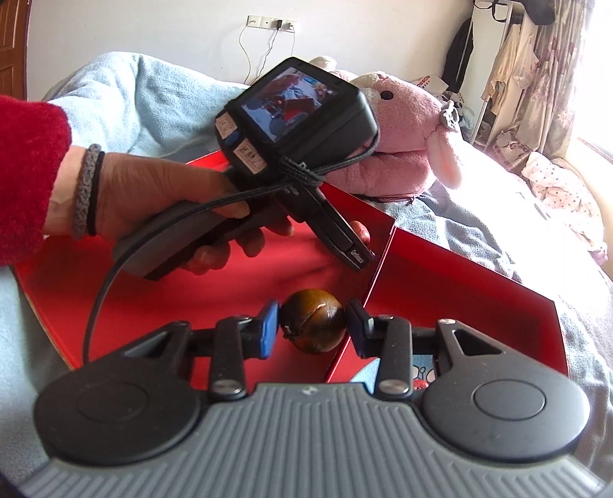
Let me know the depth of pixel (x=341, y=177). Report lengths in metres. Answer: It's roughly 0.447 metres from the lens.
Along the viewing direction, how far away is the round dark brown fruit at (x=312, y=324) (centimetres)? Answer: The round dark brown fruit at (x=312, y=324) sits about 12.9 centimetres away.
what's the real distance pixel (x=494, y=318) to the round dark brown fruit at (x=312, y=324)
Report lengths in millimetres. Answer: The distance is about 265 millimetres.
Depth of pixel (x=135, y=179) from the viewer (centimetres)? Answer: Depth: 15.7 centimetres.
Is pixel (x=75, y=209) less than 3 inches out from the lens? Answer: No.
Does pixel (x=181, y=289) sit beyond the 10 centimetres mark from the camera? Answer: Yes.
